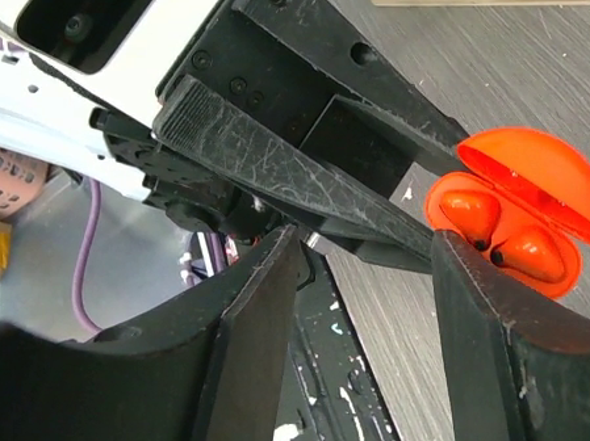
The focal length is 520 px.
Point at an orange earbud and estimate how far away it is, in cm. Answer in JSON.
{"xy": [473, 210], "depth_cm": 14.7}
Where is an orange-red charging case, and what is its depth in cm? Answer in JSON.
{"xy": [545, 187], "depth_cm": 13.2}
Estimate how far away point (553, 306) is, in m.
0.087
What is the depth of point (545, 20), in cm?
48.4
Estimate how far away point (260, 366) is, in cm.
10.0
